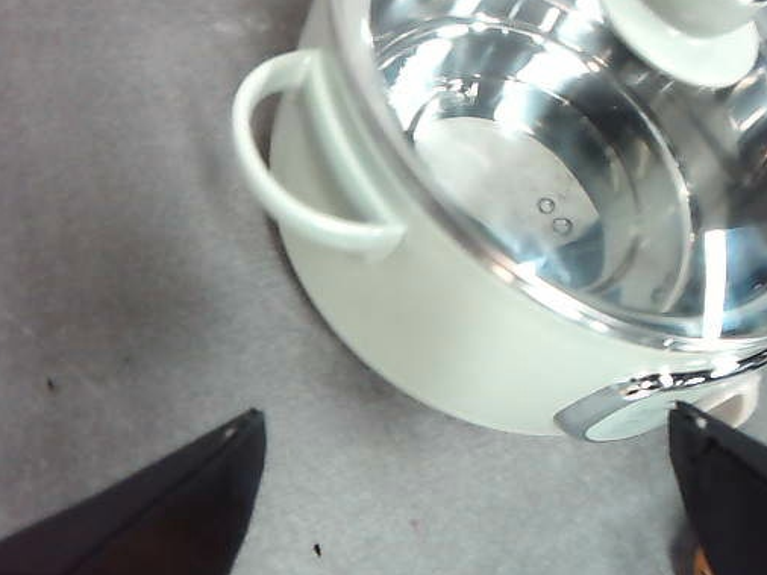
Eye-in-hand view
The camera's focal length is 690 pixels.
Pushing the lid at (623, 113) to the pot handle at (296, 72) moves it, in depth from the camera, closer
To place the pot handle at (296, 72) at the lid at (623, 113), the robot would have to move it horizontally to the right in the image.
